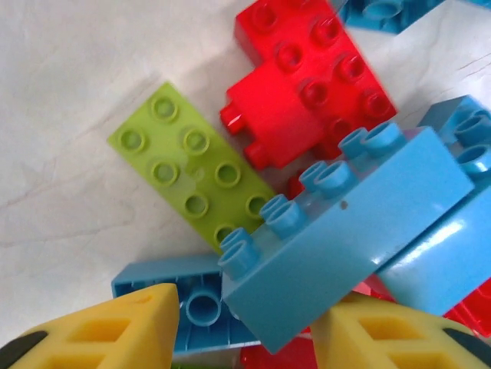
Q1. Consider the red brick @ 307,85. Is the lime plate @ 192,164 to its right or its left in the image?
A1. left

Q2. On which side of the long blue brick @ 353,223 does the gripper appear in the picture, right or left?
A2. left

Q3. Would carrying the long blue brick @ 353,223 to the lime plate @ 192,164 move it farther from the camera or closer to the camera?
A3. farther

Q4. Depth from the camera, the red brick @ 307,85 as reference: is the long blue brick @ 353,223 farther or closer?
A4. closer

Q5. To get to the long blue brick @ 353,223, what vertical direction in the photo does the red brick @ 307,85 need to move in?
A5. down

